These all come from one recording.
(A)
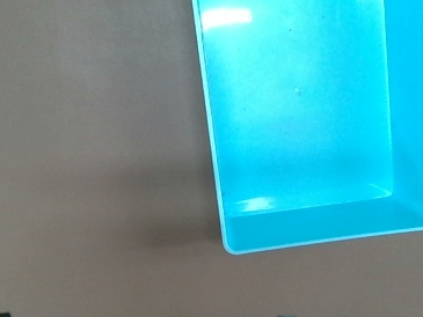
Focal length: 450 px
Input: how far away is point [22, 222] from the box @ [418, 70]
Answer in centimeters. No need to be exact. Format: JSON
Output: {"answer_cm": 51}
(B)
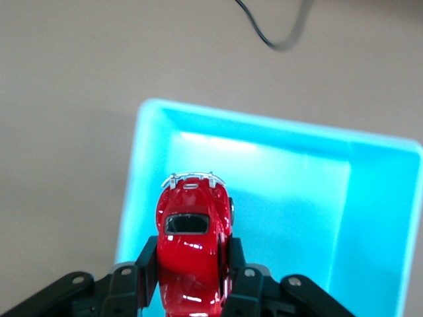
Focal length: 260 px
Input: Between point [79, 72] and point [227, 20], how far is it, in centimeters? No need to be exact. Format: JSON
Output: {"answer_cm": 19}
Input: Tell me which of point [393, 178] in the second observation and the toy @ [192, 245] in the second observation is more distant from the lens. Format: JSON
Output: {"answer": "point [393, 178] in the second observation"}
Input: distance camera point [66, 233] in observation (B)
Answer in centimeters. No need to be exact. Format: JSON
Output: {"answer_cm": 31}
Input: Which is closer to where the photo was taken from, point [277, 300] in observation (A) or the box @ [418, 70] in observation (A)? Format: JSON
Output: {"answer": "box @ [418, 70] in observation (A)"}
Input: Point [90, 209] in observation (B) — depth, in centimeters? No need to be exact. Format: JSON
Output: {"answer_cm": 31}
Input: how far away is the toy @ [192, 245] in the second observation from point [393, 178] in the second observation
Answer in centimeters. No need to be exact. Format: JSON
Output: {"answer_cm": 21}
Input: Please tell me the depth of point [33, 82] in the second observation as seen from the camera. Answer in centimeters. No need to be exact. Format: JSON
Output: {"answer_cm": 31}
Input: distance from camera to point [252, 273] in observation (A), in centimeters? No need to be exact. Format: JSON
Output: {"answer_cm": 59}
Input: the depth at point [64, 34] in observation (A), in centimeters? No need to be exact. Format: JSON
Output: {"answer_cm": 53}
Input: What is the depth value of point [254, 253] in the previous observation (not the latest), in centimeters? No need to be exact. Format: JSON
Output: {"answer_cm": 59}
